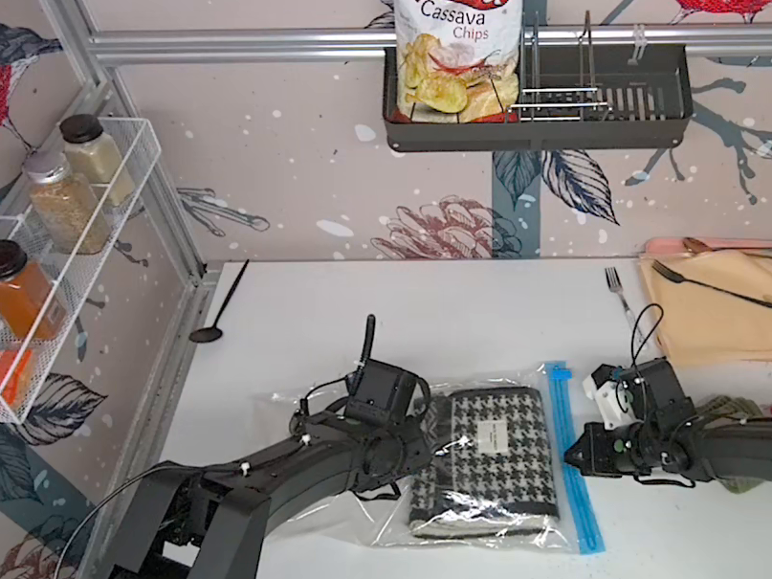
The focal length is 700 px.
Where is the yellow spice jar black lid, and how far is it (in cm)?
(88, 151), 82.0 cm
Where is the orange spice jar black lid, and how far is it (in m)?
(20, 297), 0.680 m
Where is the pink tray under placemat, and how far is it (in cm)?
(652, 251), 125.4 cm
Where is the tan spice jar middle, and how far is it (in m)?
(68, 206), 0.761 m
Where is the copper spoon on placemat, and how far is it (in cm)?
(693, 246), 124.2 cm
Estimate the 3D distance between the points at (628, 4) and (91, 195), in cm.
72.9
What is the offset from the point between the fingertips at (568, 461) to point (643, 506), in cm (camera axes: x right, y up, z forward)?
9.3, -4.9, -5.5
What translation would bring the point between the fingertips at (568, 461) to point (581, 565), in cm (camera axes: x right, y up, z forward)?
0.4, -11.1, -10.1
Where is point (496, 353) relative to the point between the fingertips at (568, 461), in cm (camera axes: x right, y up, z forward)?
-10.2, 14.8, 10.9
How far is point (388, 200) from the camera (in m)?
1.21
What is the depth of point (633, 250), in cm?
126.4
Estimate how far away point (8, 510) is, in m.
0.81
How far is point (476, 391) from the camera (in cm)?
102.0
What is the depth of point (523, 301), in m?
1.20
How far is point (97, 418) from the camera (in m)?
1.00
